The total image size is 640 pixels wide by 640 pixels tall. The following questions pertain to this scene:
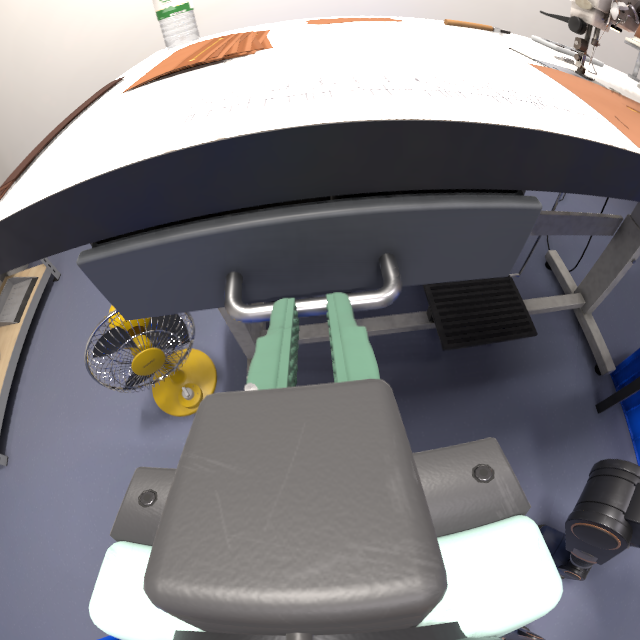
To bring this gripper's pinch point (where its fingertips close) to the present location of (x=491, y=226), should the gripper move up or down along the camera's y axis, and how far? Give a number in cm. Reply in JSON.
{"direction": "up", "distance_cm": 4.9}

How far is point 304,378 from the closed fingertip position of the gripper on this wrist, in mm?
717

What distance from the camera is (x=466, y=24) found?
0.362 meters

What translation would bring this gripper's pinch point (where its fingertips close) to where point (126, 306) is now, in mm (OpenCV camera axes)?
(-130, -4, 31)

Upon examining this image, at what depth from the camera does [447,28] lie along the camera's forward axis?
1.107 feet

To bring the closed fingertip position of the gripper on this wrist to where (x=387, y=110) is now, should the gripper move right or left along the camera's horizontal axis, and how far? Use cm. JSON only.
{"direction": "right", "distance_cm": 3.5}

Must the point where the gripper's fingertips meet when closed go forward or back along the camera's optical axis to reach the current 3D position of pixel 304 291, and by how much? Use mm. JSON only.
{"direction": "forward", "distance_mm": 38}

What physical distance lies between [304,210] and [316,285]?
2.19 inches

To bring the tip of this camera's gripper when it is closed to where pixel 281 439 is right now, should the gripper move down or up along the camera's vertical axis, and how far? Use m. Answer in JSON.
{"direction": "down", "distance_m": 0.020}

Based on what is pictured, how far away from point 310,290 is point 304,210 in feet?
0.197

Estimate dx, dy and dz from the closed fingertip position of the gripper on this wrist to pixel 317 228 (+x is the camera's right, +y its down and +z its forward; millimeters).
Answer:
(3, -42, -6)

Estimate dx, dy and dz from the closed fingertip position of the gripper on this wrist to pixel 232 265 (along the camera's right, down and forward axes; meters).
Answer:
(-0.046, -0.026, 0.011)

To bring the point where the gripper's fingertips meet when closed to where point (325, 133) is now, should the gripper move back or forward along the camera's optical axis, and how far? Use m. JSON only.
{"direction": "back", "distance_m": 0.041}

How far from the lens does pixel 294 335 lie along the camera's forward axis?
14.3cm

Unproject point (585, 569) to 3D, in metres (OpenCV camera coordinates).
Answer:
(0.574, 0.539, 0.392)

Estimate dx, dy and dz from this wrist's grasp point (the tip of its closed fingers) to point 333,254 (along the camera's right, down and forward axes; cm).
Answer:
(1.1, -3.2, 1.2)

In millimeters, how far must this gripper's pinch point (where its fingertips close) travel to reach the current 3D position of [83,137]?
215

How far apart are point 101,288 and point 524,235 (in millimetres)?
273

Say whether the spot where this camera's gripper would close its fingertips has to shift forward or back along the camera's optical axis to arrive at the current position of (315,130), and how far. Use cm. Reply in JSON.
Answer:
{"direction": "back", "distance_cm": 4.3}

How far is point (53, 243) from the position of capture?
0.503ft
